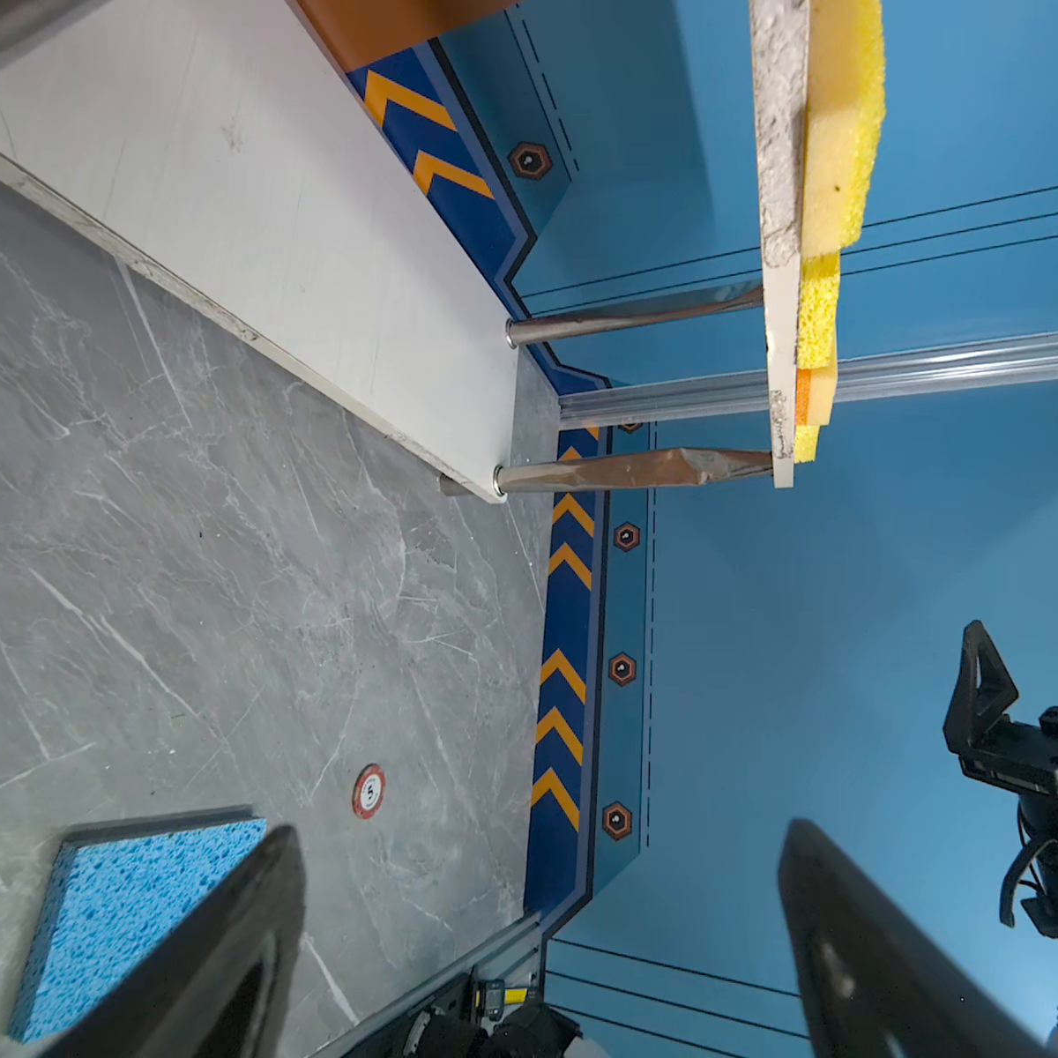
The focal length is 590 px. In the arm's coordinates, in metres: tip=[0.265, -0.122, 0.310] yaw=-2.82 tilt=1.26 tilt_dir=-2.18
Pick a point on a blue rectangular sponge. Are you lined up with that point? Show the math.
Blue rectangular sponge: pixel (134, 875)
Where the gripper would land if lowered vertically: left of the image
Error right in the image ≈ 0.140 m
Error up in the image ≈ -0.092 m
Image right, in the arm's axes = (cos(yaw), sin(yaw)) = (cos(-2.82), sin(-2.82)) = (-0.949, -0.316)
Image up, in the arm's axes = (-sin(yaw), cos(yaw)) = (0.316, -0.949)
Move = error right * image right + error up * image up = 0.140 * (-0.949, -0.316) + (-0.092) * (0.316, -0.949) = (-0.162, 0.043) m
Goal = tip + move = (0.265, -0.122) + (-0.162, 0.043) = (0.103, -0.079) m
Distance to move = sqrt((-0.162)^2 + 0.043^2) = 0.168 m
Lined up (within 0.02 m)? 0.168 >= 0.02, so no
